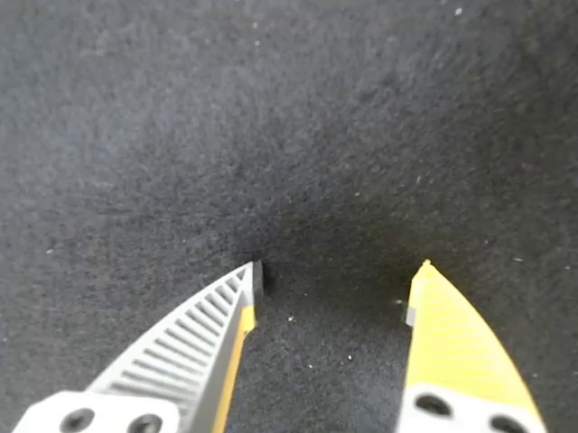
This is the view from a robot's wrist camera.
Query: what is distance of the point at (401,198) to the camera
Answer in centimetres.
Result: I'd say 8.4 centimetres.
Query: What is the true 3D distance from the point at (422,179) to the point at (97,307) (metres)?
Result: Around 0.082 metres.
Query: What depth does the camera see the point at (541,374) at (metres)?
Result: 0.107 metres or so.
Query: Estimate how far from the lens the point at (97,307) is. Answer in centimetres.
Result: 10.1 centimetres.
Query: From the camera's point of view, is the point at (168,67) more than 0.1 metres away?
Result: no
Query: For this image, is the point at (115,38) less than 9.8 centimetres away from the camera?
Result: yes
